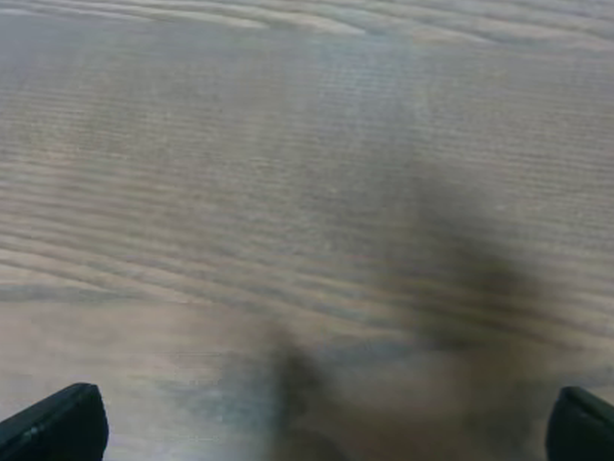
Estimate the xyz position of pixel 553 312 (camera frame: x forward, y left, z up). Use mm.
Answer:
(199, -103, -34)

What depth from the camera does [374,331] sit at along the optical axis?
0.659 ft

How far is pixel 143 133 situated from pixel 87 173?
36 millimetres

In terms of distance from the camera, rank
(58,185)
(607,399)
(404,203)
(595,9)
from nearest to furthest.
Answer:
1. (607,399)
2. (404,203)
3. (58,185)
4. (595,9)

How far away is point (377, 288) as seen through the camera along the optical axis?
0.210m

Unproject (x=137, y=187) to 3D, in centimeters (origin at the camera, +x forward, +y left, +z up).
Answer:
(24.7, 8.5, 2.2)

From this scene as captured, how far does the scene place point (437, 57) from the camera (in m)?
0.276

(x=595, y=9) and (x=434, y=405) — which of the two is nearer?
(x=434, y=405)

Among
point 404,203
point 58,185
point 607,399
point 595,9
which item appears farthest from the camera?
point 595,9

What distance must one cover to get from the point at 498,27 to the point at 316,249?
0.181m

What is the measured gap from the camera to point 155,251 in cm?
22.8

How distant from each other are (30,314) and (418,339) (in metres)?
0.170

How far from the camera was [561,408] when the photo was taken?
0.293ft

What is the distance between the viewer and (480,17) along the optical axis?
0.291 meters

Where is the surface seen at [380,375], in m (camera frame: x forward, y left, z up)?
(0.192, -0.030, -0.058)

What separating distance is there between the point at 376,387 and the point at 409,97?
155mm

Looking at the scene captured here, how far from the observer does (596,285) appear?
7.98 inches

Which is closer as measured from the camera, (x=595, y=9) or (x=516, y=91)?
(x=516, y=91)

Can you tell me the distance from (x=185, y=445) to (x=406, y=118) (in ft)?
0.613

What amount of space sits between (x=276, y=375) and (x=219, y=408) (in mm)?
25

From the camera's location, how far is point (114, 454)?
0.612ft

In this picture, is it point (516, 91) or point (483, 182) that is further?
point (516, 91)

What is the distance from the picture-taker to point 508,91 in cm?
26.0
